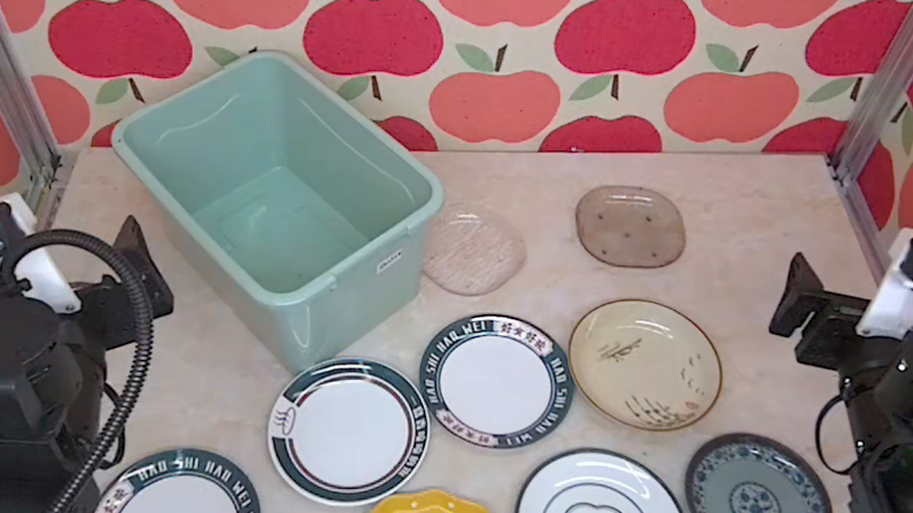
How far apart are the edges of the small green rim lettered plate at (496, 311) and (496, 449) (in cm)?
17.5
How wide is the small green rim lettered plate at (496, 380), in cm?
17.8
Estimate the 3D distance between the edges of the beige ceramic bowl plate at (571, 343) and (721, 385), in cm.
17.7
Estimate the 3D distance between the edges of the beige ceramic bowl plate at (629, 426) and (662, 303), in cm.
15.7
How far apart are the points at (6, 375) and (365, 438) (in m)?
0.521
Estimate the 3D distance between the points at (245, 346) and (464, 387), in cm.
27.0
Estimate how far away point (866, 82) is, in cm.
117.4
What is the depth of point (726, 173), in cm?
122.3
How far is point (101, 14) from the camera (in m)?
1.093
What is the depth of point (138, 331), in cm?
63.1
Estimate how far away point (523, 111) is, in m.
1.226
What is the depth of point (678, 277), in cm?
110.0
